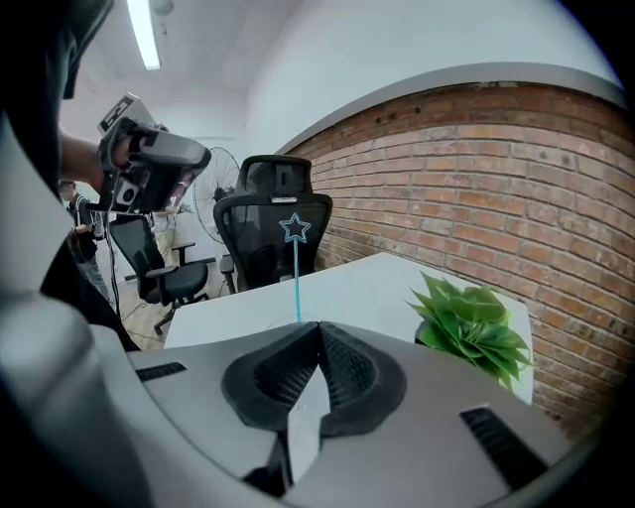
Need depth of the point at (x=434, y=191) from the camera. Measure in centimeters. 45.8 centimeters
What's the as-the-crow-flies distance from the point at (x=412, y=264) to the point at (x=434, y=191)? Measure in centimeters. 29.4 centimeters
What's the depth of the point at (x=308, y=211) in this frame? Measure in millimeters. 669 millimeters
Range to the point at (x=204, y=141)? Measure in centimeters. 187.1 centimeters
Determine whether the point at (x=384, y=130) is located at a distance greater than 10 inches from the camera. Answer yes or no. Yes
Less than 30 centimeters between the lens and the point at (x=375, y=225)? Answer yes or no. No
